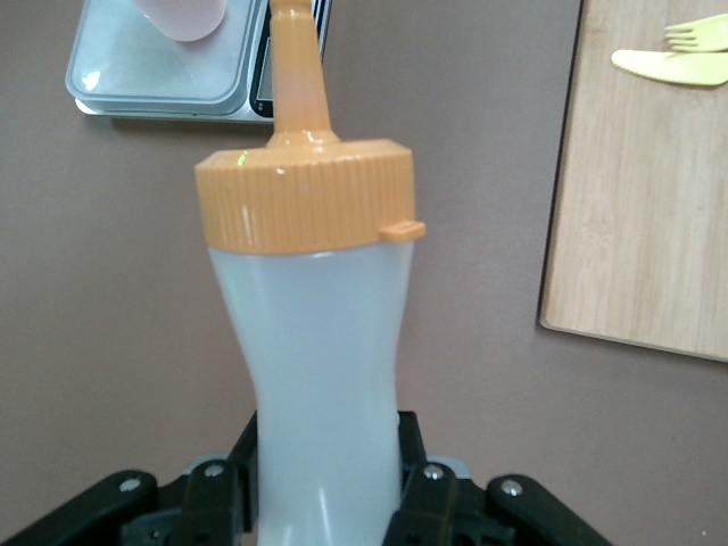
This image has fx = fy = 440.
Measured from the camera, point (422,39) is 35 centimeters away.
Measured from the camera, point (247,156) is 10 centimeters away.
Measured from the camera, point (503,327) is 30 centimeters away.
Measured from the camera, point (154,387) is 33 centimeters away.
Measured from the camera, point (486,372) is 30 centimeters away.
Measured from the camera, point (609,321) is 28 centimeters away.
